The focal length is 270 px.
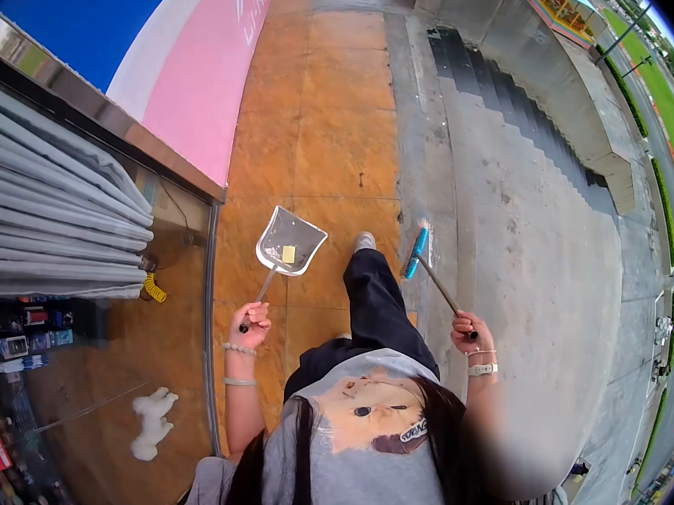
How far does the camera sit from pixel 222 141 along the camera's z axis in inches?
56.31

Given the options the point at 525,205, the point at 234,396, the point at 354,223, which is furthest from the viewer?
the point at 525,205

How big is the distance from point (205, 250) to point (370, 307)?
1.05 meters

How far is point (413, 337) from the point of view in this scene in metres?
0.66

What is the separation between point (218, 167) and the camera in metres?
1.41

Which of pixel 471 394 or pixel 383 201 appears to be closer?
pixel 471 394

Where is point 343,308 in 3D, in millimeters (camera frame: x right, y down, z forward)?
(34, 293, 1403)

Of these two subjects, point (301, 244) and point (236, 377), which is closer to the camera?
point (236, 377)

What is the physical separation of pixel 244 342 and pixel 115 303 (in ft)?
5.02

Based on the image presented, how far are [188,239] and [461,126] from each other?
1867 millimetres

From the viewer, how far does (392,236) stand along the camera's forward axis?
143.2 cm

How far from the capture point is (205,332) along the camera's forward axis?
1.38 m

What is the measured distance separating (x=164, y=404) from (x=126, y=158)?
137.0 cm

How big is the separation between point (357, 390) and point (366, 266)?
2.783 ft

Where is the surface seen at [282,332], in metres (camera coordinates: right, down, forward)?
(-0.287, 0.420, 1.363)

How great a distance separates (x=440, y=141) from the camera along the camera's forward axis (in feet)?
5.12

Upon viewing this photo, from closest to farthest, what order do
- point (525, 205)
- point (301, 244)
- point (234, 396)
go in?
1. point (234, 396)
2. point (301, 244)
3. point (525, 205)

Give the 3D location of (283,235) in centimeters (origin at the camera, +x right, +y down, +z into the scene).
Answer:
(-24.2, -7.9, 121.0)

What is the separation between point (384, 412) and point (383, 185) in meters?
1.32

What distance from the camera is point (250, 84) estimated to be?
1.52 metres

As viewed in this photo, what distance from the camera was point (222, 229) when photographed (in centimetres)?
145.1

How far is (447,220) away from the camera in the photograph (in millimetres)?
1525

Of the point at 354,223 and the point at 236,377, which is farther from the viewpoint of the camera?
the point at 354,223
